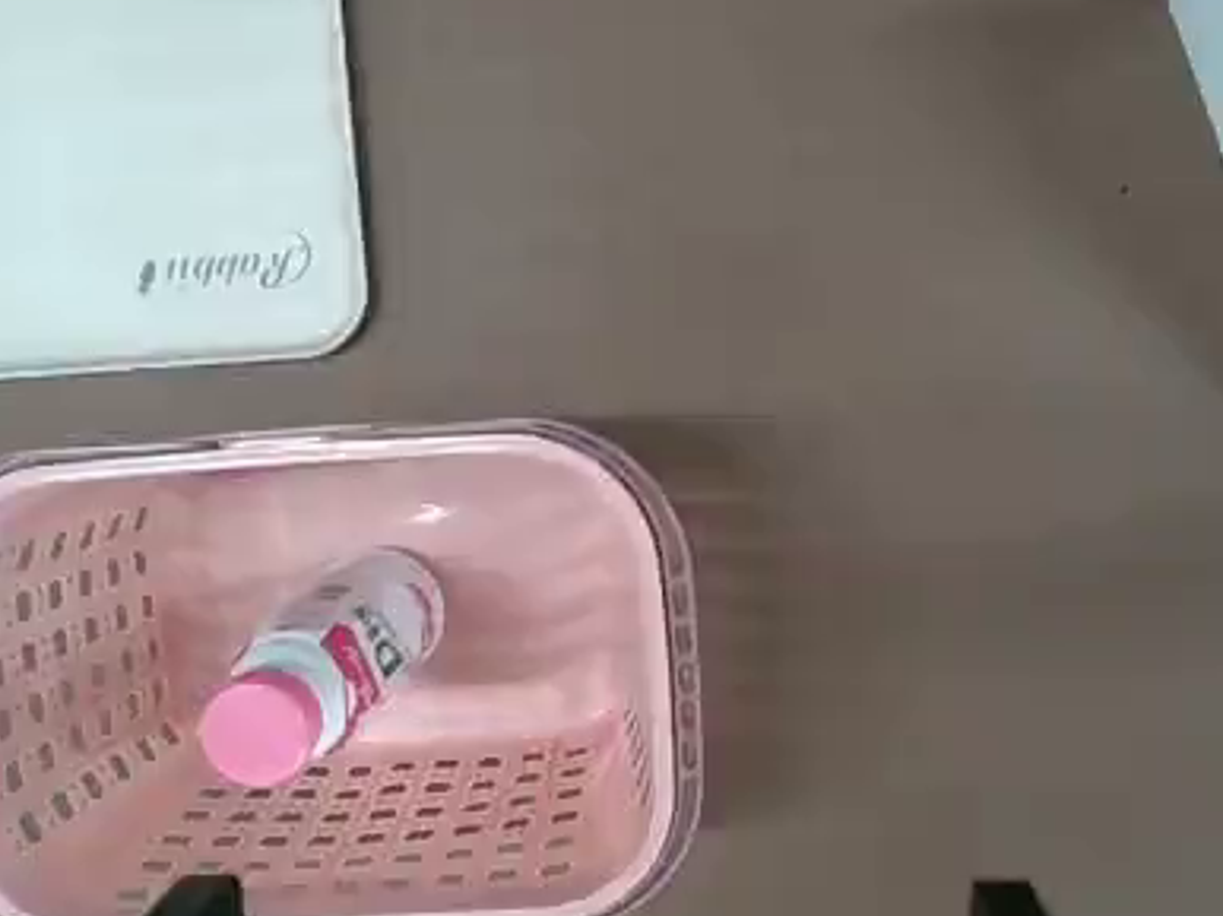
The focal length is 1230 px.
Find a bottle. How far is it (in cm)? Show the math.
Pixel: (362, 625)
Opposite edges: (274, 619), (365, 711)
Apparent size = sqrt((365 - 274)^2 + (711 - 619)^2) = 129 px
Physical size: about 5.1 cm
Depth = focal length * physical size / apparent size = 1230 * 5.1 / 129 = 48.6 cm
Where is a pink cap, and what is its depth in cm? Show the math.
Pixel: (264, 721)
Opposite edges: (220, 771), (305, 686)
Apparent size = sqrt((305 - 220)^2 + (771 - 686)^2) = 120 px
Physical size: about 4.1 cm
Depth = focal length * physical size / apparent size = 1230 * 4.1 / 120 = 42.0 cm
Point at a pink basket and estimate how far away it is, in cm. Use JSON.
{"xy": [87, 591], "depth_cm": 55.8}
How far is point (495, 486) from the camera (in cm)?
62.4
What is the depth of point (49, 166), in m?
0.601
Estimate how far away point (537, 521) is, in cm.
62.6
